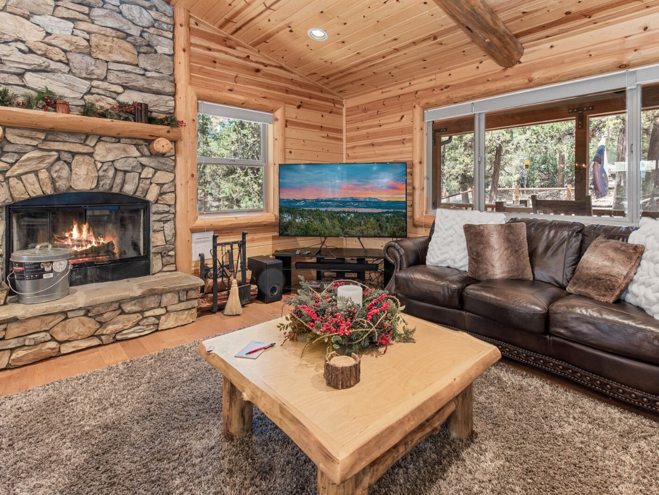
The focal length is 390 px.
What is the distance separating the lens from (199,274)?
393cm

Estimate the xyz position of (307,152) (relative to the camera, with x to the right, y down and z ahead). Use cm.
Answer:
(-27, -115, 477)

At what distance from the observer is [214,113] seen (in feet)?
13.2

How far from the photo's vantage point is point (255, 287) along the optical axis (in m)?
4.00

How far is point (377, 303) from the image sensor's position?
1.78m

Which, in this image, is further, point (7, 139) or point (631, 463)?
point (7, 139)

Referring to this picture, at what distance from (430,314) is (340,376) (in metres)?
1.71

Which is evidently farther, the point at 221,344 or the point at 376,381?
the point at 221,344

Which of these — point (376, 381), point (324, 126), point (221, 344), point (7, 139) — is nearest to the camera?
point (376, 381)

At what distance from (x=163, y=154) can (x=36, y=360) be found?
1.86m

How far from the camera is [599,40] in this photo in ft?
9.67

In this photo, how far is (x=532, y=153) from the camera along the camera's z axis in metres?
3.57

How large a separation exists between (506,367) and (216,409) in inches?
68.3

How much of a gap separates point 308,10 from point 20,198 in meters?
2.71

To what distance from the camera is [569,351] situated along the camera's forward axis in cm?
211

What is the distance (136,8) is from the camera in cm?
342

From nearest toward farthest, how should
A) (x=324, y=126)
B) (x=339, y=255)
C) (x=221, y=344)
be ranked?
(x=221, y=344) < (x=339, y=255) < (x=324, y=126)

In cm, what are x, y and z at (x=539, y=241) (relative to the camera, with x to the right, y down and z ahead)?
(158, -5, 289)

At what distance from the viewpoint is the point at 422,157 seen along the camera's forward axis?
4.35 meters

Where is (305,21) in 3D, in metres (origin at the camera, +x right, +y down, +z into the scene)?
(-0.22, -2.06, 3.59)

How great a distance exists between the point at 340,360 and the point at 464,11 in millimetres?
2627

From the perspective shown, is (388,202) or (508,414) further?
(388,202)

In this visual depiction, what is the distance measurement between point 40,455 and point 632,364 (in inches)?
107
